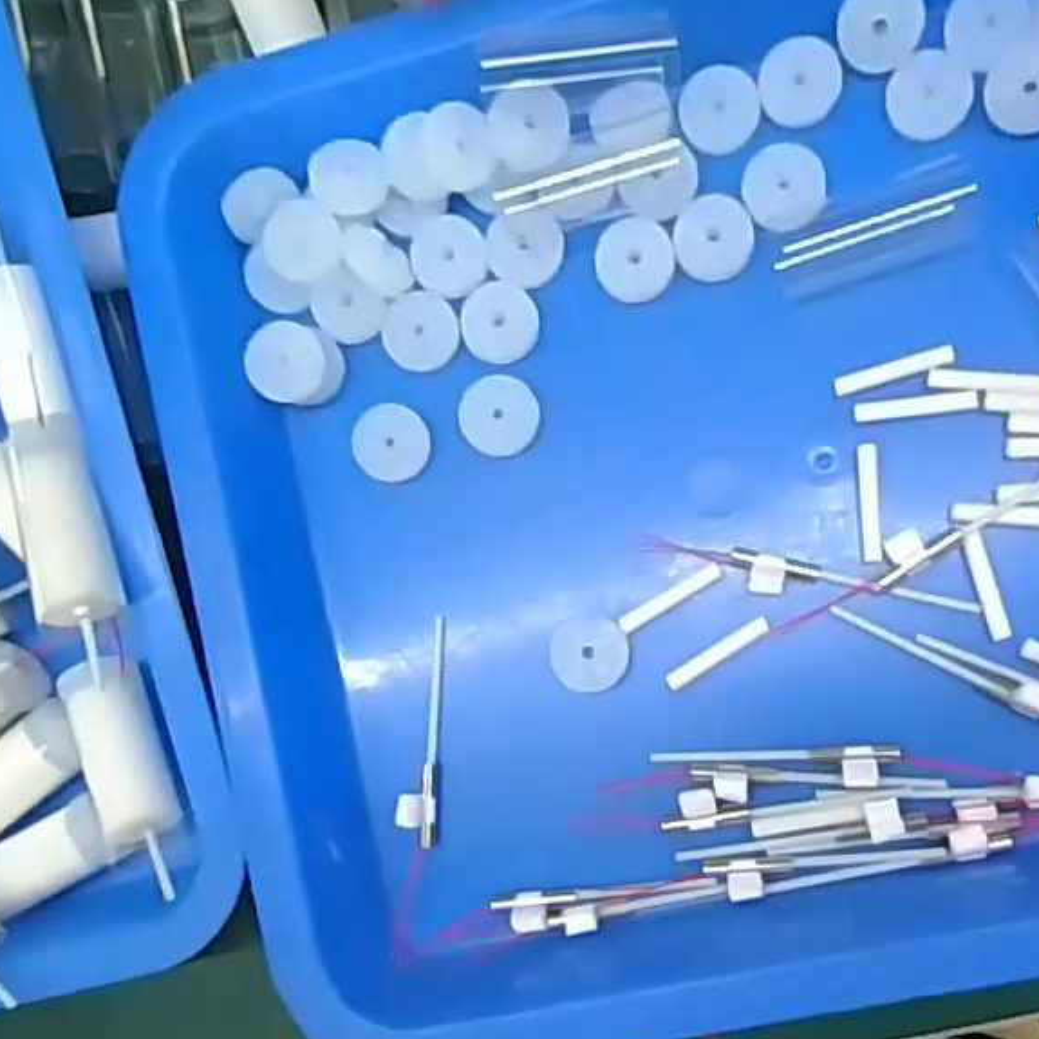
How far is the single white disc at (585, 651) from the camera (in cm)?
27.3
